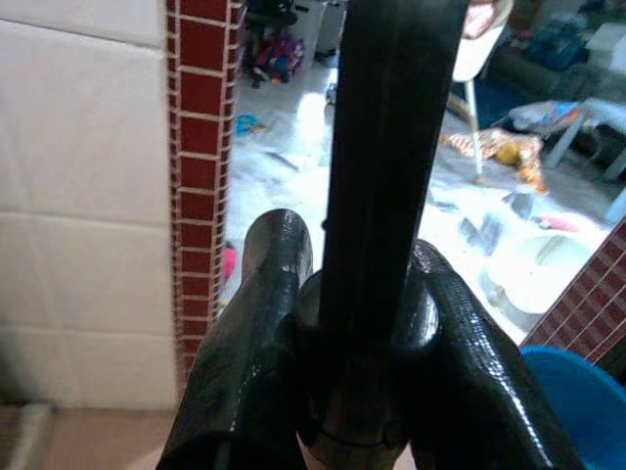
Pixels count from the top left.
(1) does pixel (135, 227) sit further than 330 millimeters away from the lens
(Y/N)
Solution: Y
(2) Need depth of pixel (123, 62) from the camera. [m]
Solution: 0.405 meters
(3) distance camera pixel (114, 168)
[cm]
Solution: 48.1 centimeters
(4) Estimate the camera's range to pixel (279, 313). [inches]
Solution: 2.5 inches
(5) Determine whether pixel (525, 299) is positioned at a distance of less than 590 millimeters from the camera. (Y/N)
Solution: N
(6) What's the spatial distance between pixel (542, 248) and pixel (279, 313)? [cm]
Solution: 153.2 centimeters
